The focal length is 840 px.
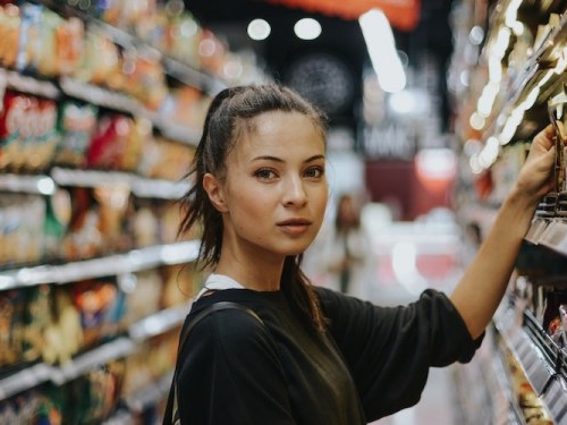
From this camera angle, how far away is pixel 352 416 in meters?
1.69

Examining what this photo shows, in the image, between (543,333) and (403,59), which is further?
(403,59)

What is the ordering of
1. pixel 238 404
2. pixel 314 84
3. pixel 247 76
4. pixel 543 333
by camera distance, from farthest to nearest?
pixel 314 84, pixel 247 76, pixel 543 333, pixel 238 404

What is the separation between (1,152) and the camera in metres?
3.03

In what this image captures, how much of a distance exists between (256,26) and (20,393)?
12.5 meters

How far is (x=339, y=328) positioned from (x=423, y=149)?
1389 centimetres

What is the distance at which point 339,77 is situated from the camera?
1511 cm

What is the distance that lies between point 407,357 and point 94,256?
227 centimetres

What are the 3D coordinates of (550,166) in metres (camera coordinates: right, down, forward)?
(0.54, -0.09, 1.70)

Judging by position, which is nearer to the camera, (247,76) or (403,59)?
(247,76)

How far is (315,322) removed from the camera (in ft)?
5.95

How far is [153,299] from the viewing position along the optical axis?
4.96 metres

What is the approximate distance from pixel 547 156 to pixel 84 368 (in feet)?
8.43

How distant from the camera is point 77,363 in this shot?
3.64 m

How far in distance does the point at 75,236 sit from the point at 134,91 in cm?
106

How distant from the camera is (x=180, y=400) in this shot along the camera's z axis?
1507 millimetres

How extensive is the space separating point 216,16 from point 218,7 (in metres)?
0.16

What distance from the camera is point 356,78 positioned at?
15.1m

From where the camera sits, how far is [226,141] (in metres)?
1.70

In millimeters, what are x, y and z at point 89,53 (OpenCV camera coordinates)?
(-891, -728, 3846)

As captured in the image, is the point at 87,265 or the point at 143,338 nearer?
the point at 87,265

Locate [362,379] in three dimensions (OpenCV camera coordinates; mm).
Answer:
(187, 395, 1994)

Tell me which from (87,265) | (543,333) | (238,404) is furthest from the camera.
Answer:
(87,265)
